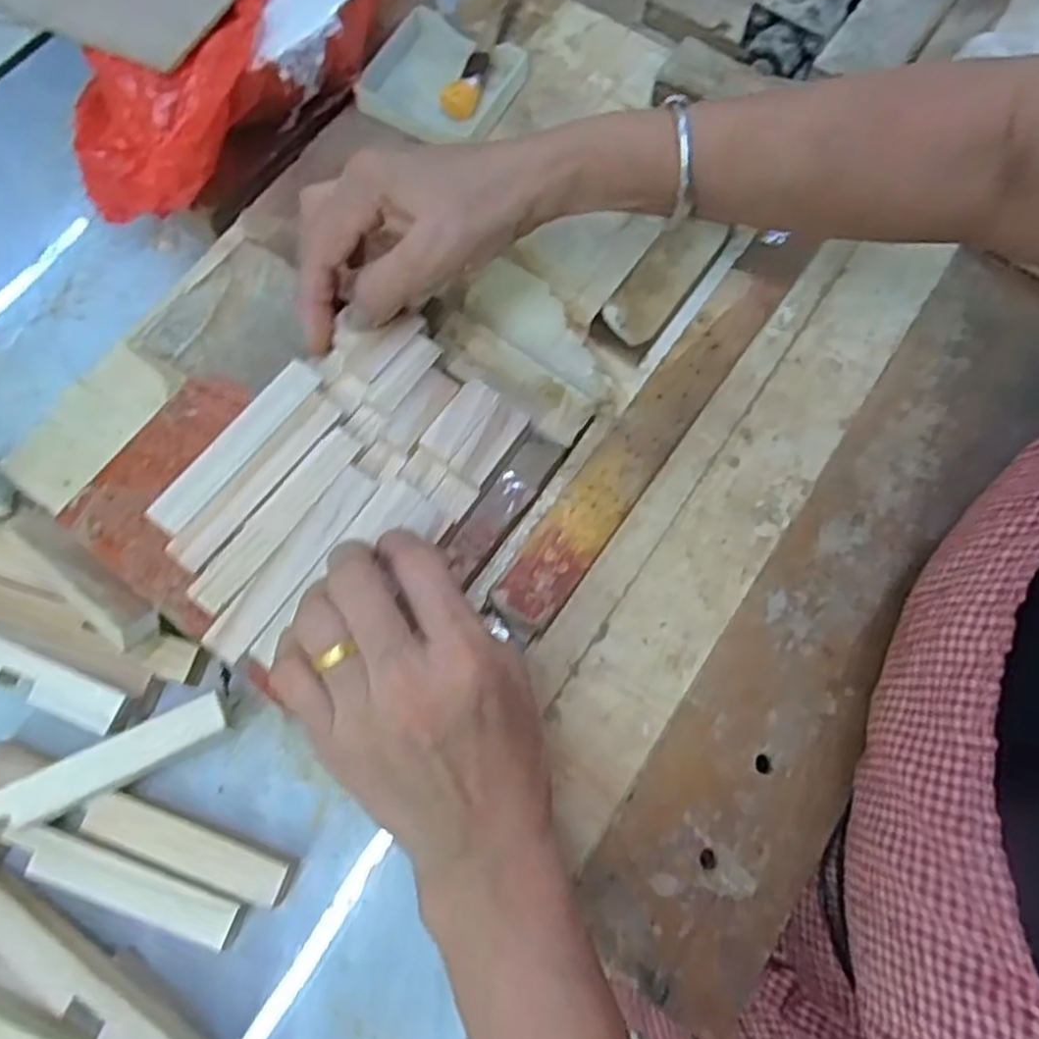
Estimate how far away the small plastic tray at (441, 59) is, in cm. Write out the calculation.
Edges: (379, 50), (506, 113)
Physical span ≈ 8.1 cm
Span in pixels = √((506 − 379)² + (113 − 50)²) = 142 px
Focal length ≈ 780 px
Depth = focal length × physical span ÷ span in pixels = 780 × 8.1 ÷ 142 = 44.5 cm
